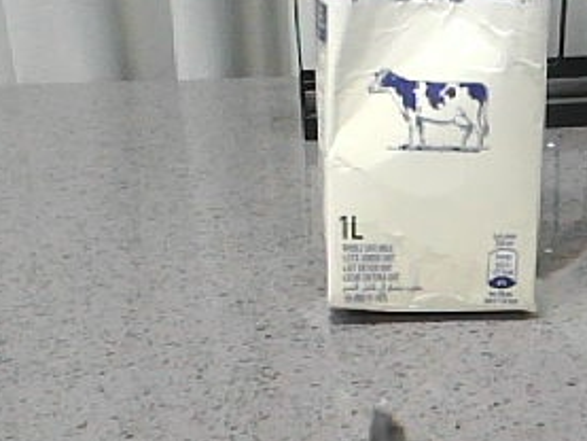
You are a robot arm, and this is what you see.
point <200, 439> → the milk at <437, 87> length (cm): 13.2
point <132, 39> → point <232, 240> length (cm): 37.3
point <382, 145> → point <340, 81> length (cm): 2.5
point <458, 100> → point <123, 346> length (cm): 14.0
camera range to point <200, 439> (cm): 29.6
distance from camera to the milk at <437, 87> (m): 0.331
